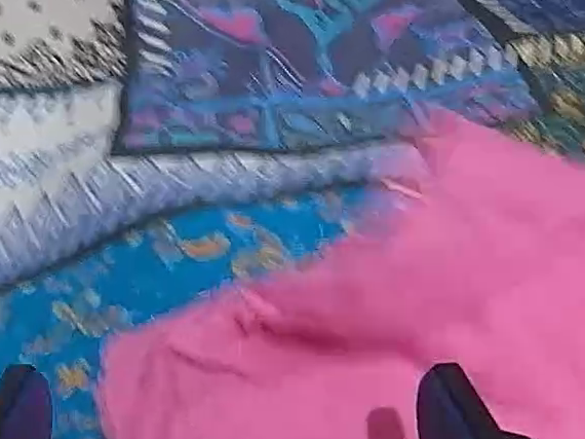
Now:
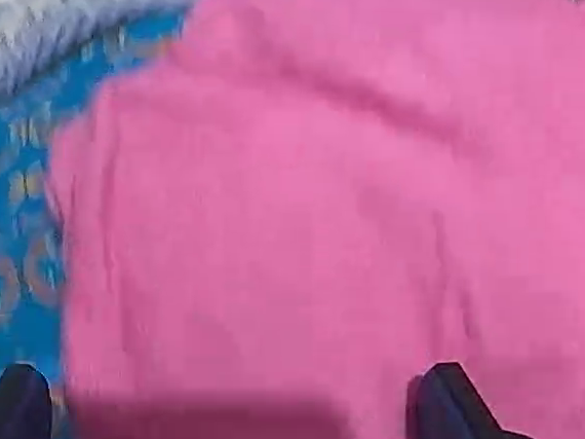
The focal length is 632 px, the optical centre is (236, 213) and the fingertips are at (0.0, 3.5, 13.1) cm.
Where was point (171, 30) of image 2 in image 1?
[219, 230]
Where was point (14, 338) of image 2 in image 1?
out of view
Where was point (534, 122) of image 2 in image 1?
[568, 346]
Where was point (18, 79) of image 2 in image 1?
[63, 252]
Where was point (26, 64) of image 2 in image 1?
[70, 237]
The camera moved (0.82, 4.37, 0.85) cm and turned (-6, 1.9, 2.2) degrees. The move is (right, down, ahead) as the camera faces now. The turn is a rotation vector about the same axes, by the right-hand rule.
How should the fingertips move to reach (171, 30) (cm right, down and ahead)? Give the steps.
Same point in image 1: (219, 230)
Lens distortion: small
With the camera's turn undone = (219, 230) rotated by (6, -1.9, -2.2) degrees = (197, 165)
Parallax in y = 165 - 30 = 135 px
Pixels from centre = 165 - 213 = -48 px
Depth = (focal length · move down - pixels from centre · move ahead) / parallax = (632 · 4.37 - (-48) · 0.85) / 135 = (2761.84 - (-40.8)) / 135 = 2802.64 / 135 = 20.8 cm
Right of the camera ≈ -2.2 cm
Down from the camera ≈ -6.2 cm
Offset = (right, down, depth) - fingertips = (-2.2, -6.2, 20.8) - (0.0, 3.5, 13.1) = (-2.2, -9.7, 7.7) cm
Between the fingers? no
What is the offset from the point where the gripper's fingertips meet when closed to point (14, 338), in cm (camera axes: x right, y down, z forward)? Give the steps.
Same point in image 1: out of view, so can't triangulate
Estimated depth ≈ 16.4 cm
Right of the camera ≈ -6.1 cm
Down from the camera ≈ 3.4 cm
Offset = (right, down, depth) - fingertips = (-6.1, 3.4, 16.4) - (0.0, 3.5, 13.1) = (-6.1, -0.1, 3.3) cm
Between the fingers? no
